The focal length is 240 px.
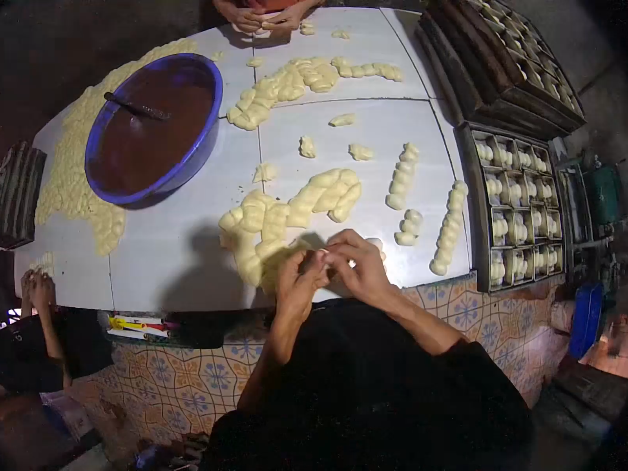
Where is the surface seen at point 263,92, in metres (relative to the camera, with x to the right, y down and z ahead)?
(-0.127, -0.378, 0.547)

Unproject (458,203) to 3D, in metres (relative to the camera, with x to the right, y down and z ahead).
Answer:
(0.370, -0.082, 0.530)

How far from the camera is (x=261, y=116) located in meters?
0.550

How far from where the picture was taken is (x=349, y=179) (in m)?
0.527

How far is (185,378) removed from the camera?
1.315m

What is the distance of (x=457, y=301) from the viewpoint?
1.390 m

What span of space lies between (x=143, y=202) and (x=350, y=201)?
1.837ft

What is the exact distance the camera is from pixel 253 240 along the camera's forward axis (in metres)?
0.519

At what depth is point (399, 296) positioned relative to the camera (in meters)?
0.338

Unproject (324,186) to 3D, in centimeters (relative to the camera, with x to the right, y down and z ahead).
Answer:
(2.5, -10.8, 52.9)

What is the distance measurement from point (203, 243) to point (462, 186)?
2.172ft

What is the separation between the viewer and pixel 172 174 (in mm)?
388

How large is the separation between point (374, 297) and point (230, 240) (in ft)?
1.104

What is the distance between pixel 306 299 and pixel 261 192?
0.284m

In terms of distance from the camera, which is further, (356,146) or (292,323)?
(356,146)

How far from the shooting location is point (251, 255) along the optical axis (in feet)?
1.679

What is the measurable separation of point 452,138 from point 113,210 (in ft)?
3.253

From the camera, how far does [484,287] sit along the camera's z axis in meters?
0.492

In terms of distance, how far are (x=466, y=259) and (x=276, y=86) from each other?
666 mm
